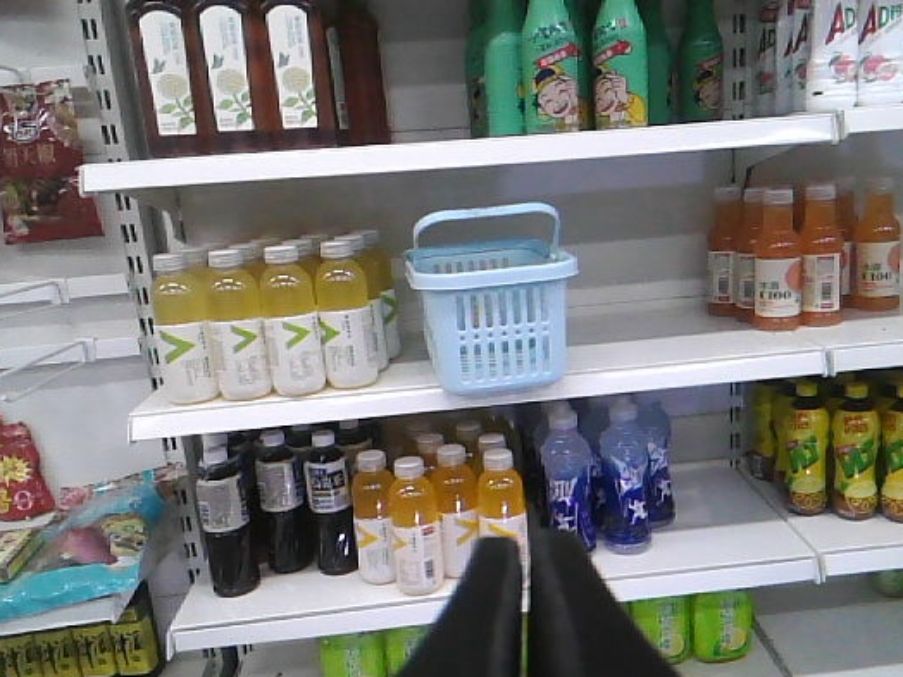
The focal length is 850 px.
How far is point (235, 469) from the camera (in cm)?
117.5
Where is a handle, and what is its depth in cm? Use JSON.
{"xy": [528, 207], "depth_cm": 97.5}
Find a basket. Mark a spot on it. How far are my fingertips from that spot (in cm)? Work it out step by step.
Where the fingertips would meet: pixel (522, 590), depth ≈ 12.0 cm
Basket: pixel (493, 293), depth ≈ 96.8 cm
Ahead = object depth − fingertip depth = 96.8 − 12.0 = 84.8 cm
Right of the fingertips ≈ -3.0 cm
Down from the fingertips ≈ -12.7 cm
Distance = √(ahead² + right² + down²) = √(84.8² + (-3.0)² + (-12.7)²) = 85.8 cm
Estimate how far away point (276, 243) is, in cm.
110.8
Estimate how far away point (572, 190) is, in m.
1.360
